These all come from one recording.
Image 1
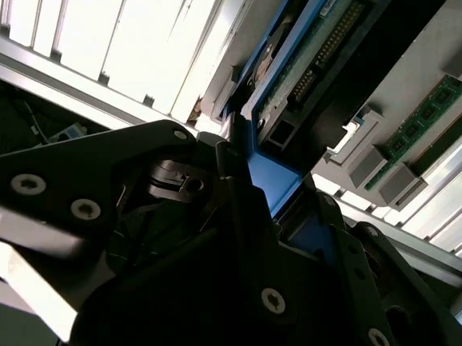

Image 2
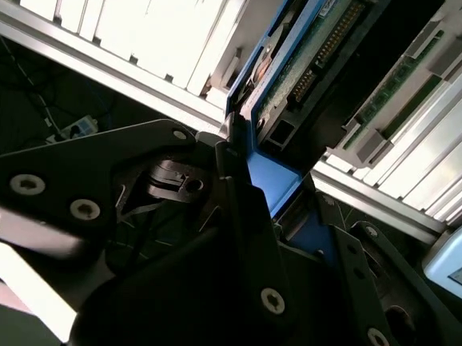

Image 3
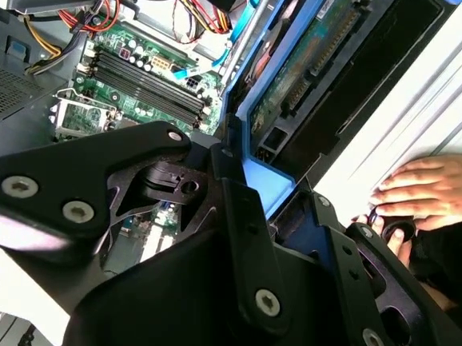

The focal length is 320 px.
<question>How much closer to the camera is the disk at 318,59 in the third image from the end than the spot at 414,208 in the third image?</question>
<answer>11.8 inches.</answer>
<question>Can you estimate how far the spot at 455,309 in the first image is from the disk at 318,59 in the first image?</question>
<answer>Around 15.3 inches.</answer>
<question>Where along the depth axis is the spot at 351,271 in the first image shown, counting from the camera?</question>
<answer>Around 3.3 inches.</answer>
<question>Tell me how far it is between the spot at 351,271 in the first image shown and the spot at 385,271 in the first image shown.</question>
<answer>Around 1.1 inches.</answer>
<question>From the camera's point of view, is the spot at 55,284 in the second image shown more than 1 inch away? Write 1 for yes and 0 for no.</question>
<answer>1</answer>
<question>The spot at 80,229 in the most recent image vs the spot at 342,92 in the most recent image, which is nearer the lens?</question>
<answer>The spot at 80,229 in the most recent image.</answer>
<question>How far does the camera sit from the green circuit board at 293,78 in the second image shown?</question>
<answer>Around 4.8 inches.</answer>
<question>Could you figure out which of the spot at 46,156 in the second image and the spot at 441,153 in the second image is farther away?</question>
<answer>The spot at 441,153 in the second image.</answer>
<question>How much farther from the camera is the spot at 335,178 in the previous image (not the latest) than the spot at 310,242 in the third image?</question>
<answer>11.0 inches.</answer>
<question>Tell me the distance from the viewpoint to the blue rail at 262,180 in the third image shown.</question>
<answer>Around 5.3 inches.</answer>
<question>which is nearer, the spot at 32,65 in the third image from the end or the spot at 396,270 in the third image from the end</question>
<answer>The spot at 396,270 in the third image from the end.</answer>
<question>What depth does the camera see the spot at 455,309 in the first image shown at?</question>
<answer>Around 14.1 inches.</answer>
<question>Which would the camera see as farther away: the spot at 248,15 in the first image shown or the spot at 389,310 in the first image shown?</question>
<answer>The spot at 248,15 in the first image shown.</answer>
